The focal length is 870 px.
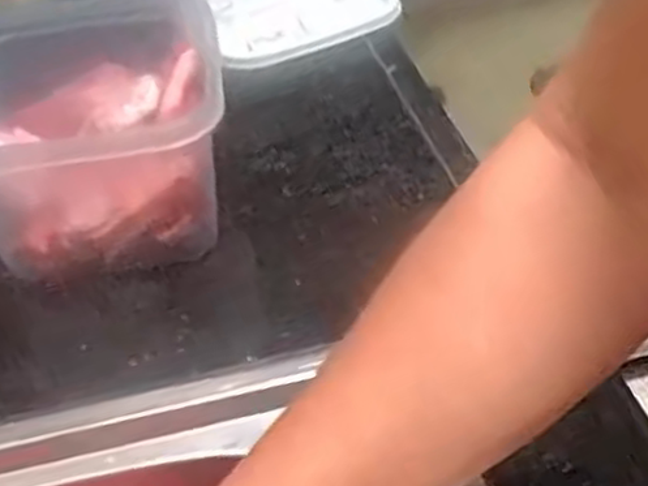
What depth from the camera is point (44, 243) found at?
18.37 inches

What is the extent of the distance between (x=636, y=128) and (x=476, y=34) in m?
0.628

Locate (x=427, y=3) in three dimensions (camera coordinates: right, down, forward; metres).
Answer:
(0.099, -0.231, 0.852)

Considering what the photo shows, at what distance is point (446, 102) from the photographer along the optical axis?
0.930 metres

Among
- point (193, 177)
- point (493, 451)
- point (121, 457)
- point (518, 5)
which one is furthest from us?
point (518, 5)

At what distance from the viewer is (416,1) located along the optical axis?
0.848 meters

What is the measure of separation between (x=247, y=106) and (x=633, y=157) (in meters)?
0.339

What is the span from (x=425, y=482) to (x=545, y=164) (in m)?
0.123

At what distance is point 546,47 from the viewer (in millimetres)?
924

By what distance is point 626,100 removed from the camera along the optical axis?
0.295 meters

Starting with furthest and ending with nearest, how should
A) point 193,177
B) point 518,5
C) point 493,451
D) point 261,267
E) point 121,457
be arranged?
point 518,5
point 261,267
point 193,177
point 121,457
point 493,451

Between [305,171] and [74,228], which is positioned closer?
[74,228]

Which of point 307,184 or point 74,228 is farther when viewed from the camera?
point 307,184

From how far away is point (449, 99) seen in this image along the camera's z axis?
36.58 inches

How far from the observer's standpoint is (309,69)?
2.044 ft

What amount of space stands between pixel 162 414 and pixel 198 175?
0.127 m

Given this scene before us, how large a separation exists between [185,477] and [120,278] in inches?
5.45

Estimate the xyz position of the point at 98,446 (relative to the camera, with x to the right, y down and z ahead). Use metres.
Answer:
(-0.110, 0.099, 0.414)

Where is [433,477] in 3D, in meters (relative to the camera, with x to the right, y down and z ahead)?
(0.040, 0.087, 0.319)

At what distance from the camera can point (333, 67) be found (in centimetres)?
62.5

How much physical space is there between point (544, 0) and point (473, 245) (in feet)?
2.165

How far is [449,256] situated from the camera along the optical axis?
310 mm

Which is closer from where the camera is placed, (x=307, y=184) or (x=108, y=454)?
(x=108, y=454)
